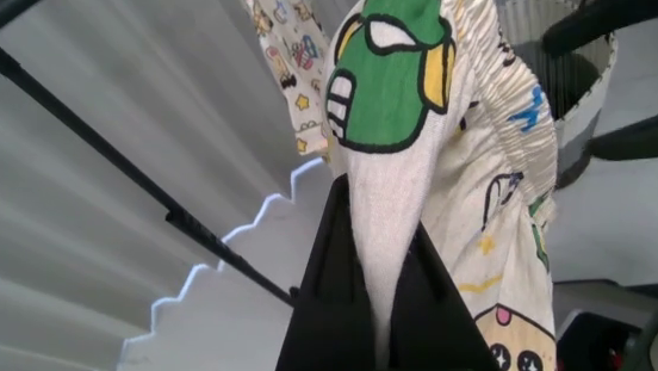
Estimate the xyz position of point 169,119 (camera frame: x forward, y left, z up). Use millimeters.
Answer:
(1262, 519, 214)

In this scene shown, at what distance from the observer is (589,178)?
1.198m

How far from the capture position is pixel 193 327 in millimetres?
1454

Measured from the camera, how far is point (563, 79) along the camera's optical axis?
121.3 cm

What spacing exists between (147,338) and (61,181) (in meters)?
0.725

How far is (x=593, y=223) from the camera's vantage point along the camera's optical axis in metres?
1.121

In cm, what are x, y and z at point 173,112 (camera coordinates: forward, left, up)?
(125.8, 50.6, 23.6)

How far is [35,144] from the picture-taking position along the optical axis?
3.421ft

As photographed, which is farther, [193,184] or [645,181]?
[193,184]

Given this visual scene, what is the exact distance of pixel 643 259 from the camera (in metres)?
1.021

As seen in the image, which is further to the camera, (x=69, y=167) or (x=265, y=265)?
(x=265, y=265)

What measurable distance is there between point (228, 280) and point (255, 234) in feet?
0.714

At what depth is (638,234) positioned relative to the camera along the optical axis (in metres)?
1.063

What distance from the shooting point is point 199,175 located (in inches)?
55.83

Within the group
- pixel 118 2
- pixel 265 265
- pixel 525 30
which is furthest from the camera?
pixel 265 265

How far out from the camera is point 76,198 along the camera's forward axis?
117.2 cm

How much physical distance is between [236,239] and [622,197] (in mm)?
1380

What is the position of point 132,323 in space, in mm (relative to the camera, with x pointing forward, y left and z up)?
(1454, 751, -532)

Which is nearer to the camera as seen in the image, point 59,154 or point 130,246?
point 59,154

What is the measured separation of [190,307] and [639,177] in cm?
162.1

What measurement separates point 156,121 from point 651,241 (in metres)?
1.502

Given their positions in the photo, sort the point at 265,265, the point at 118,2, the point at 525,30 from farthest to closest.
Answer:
the point at 265,265 > the point at 525,30 > the point at 118,2

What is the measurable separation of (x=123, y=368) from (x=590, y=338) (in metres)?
1.554
